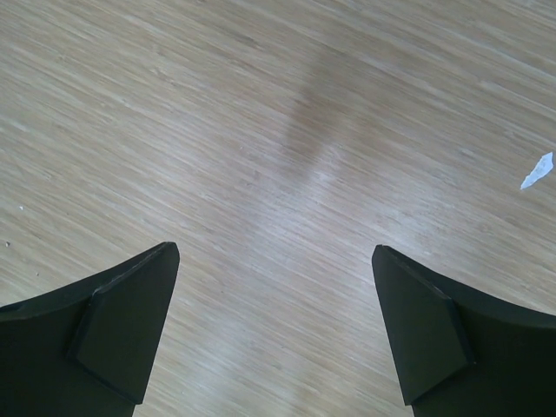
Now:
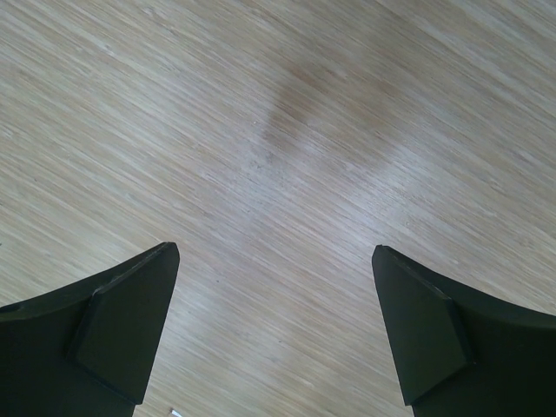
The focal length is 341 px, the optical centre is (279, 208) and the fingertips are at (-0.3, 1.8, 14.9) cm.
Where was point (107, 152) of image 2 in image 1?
[124, 184]
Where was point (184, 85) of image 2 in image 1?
[183, 123]
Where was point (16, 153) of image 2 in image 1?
[53, 192]
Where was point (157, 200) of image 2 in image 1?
[166, 221]
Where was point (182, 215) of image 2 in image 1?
[188, 232]
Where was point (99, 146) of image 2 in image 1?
[118, 180]
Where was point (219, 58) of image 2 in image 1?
[209, 100]
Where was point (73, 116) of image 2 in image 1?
[98, 157]
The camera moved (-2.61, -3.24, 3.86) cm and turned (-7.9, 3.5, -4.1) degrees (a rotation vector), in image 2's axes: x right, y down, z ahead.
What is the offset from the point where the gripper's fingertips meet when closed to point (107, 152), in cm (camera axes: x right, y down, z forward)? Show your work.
Match in image 1: (124, 184)
Lens distortion: small
Without the rotation = (124, 184) rotated by (7.9, -3.5, 4.1) degrees = (98, 122)
Parallax in y = 122 − 152 = -30 px
Pixels from centre = 122 − 208 = -86 px
Depth = (focal length × move down − pixels from centre × move ahead) / parallax = (341 × (-3.24) − (-86) × 3.86) / (-30) = (-1104.84 − (-331.96)) / (-30) = -772.88 / (-30) = 25.8 cm
Right of the camera = (x − centre x) × depth / focal length = (107 − 279) × 25.8 / 341 = -13.0 cm
Down from the camera = (y − centre y) × depth / focal length = (152 − 208) × 25.8 / 341 = -4.2 cm
From the fingertips = (right, down, depth) − fingertips = (-13.0, -4.2, 25.8) − (-0.3, 1.8, 14.9) = (-12.7, -6.0, 10.9) cm
Would the fingertips close on that exact spot? no
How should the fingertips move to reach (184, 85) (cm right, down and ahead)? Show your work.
Match in image 1: (183, 123)
Lens distortion: small
Without the rotation = (183, 123) rotated by (7.9, -3.5, 4.1) degrees = (163, 61)
Parallax in y = 61 − 85 = -24 px
Pixels from centre = 61 − 208 = -147 px
Depth = (focal length × move down − pixels from centre × move ahead) / parallax = (341 × (-3.24) − (-147) × 3.86) / (-24) = (-1104.84 − (-567.42)) / (-24) = -537.42 / (-24) = 22.4 cm
Right of the camera = (x − centre x) × depth / focal length = (184 − 279) × 22.4 / 341 = -6.2 cm
Down from the camera = (y − centre y) × depth / focal length = (85 − 208) × 22.4 / 341 = -8.1 cm
From the fingertips = (right, down, depth) − fingertips = (-6.2, -8.1, 22.4) − (-0.3, 1.8, 14.9) = (-5.9, -9.9, 7.5) cm
Would the fingertips close on that exact spot? no
